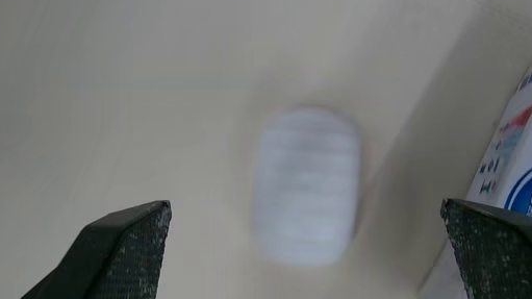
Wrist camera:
- How far does the white soap bar at (306, 183) lie from the point of view of this shot?
- Approximately 153 millimetres
- How much is the width of the white soap bar at (306, 183)?
- Approximately 40 millimetres
- Compute the real length of the white soap bar at (306, 183).
- Approximately 61 millimetres
